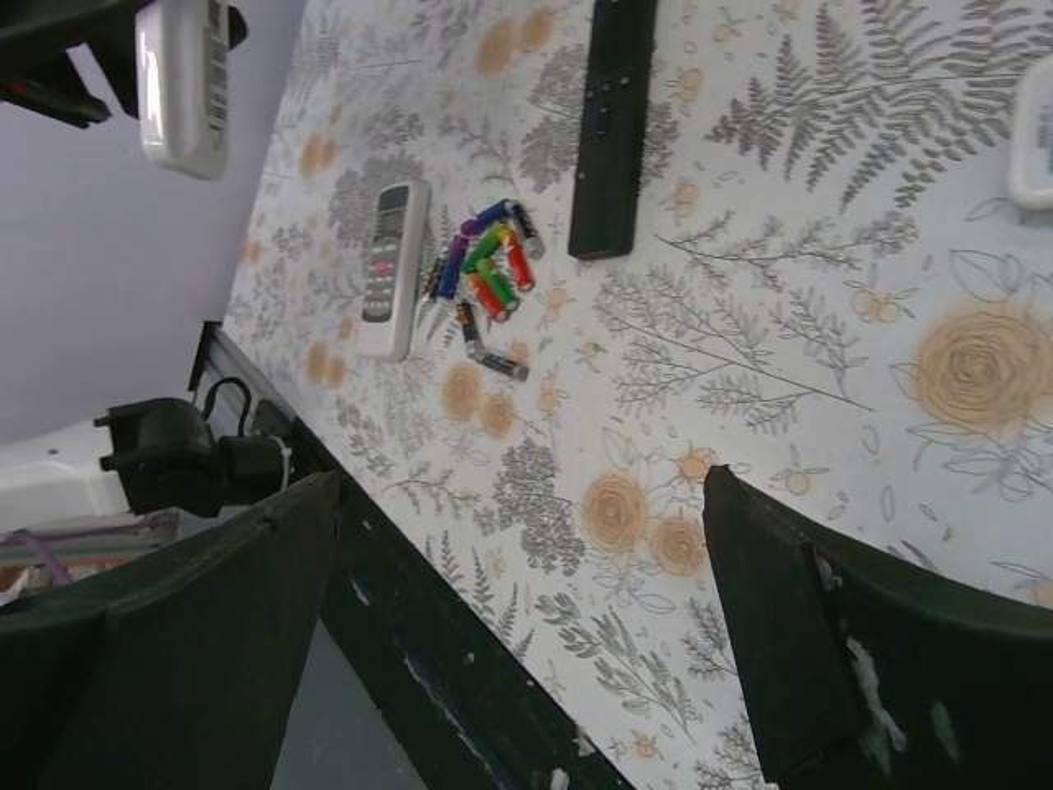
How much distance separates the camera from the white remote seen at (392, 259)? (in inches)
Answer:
roughly 18.7 in
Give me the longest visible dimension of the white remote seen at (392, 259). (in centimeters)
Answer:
roughly 13.0 cm
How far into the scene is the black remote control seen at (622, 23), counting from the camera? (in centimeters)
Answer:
roughly 34.4 cm
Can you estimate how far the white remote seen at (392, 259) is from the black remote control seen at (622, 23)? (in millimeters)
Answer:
roughly 223 mm
